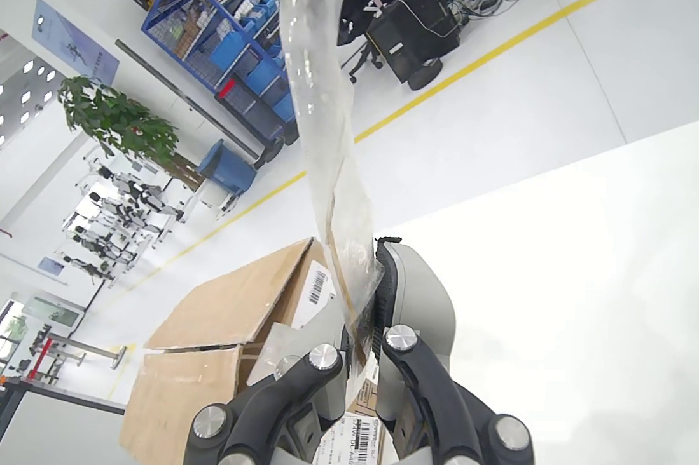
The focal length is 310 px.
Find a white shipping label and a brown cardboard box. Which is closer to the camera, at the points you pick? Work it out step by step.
White shipping label: at (317, 291), depth ≈ 28.5 cm
Brown cardboard box: at (229, 312), depth ≈ 32.9 cm
Comparison: 28.5 < 32.9
Closer: white shipping label
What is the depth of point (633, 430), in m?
0.204
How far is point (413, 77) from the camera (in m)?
2.134
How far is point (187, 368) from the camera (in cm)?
32.8
